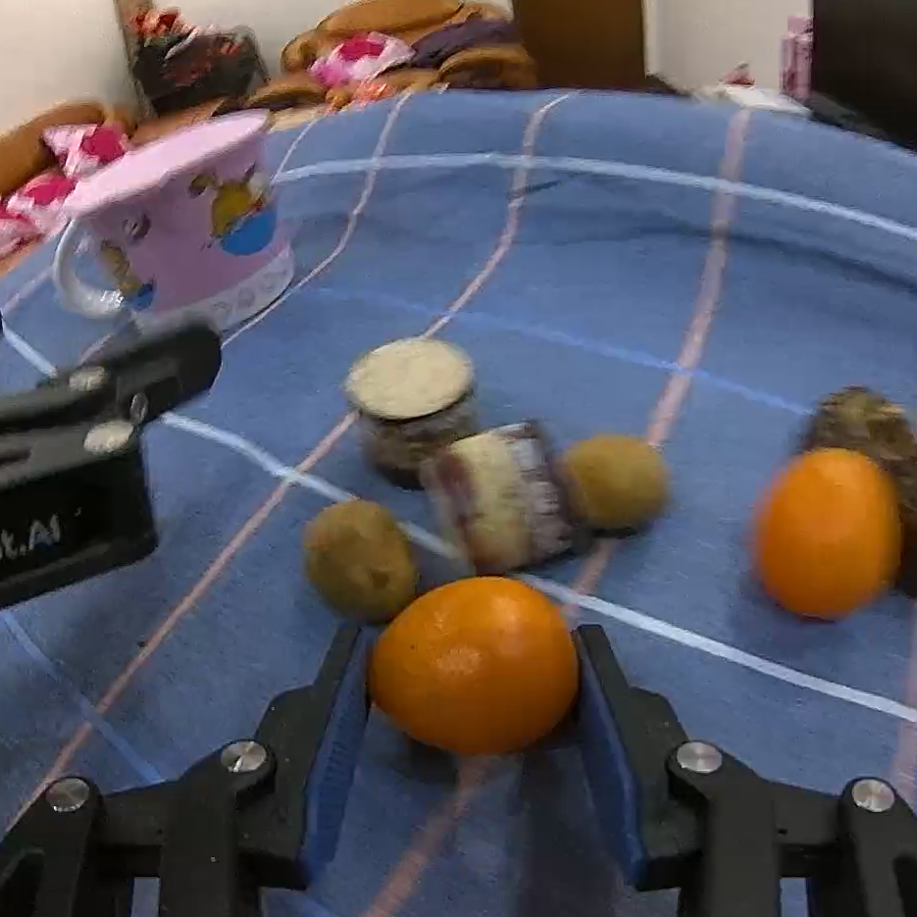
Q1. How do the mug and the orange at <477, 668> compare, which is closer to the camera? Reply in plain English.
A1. Between the mug and the orange at <477, 668>, the one closer to the camera is the orange.

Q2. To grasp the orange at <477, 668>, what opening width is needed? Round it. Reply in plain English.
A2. The width of the orange at <477, 668> is 4 cm.

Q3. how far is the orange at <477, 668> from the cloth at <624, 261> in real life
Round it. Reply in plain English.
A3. The estimated distance from the orange at <477, 668> to the cloth at <624, 261> is 18 cm.

